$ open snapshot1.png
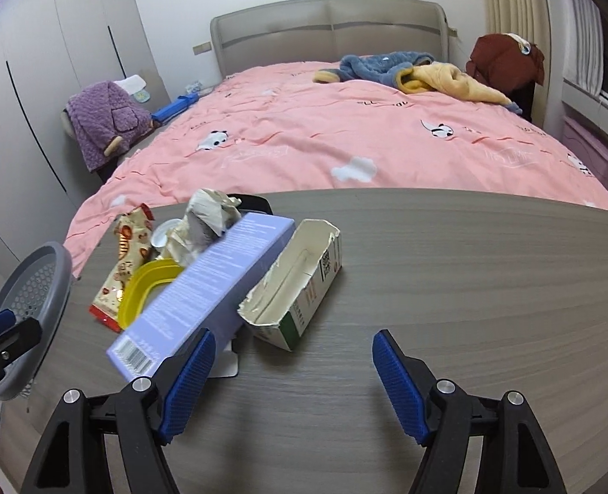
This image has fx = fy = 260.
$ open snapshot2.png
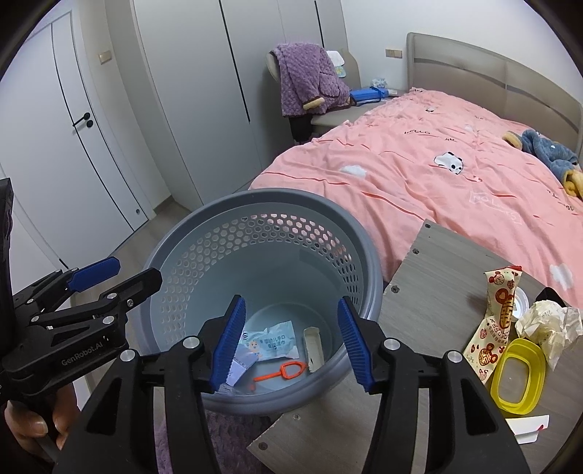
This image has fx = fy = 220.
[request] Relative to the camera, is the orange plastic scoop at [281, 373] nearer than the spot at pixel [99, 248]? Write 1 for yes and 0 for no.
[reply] 1
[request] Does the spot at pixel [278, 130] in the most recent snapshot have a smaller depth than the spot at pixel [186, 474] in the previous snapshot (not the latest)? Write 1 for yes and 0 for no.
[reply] 0
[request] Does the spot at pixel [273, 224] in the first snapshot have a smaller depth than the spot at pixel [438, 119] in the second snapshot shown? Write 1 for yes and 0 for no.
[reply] 1
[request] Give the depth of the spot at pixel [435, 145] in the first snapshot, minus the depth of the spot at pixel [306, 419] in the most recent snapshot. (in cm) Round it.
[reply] 31 centimetres
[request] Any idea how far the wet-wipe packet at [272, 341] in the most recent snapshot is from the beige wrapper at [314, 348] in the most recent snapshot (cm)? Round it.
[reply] ~8 centimetres
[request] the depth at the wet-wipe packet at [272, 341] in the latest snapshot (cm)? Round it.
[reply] ~37 centimetres
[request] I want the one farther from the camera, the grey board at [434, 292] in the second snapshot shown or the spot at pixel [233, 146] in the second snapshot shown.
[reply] the spot at pixel [233, 146] in the second snapshot shown
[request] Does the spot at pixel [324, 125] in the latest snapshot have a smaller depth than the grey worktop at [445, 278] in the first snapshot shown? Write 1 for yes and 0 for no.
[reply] 0
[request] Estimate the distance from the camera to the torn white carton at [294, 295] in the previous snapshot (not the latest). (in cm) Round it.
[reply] ~14 centimetres
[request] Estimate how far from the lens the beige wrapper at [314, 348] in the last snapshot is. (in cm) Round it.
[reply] ~35 centimetres
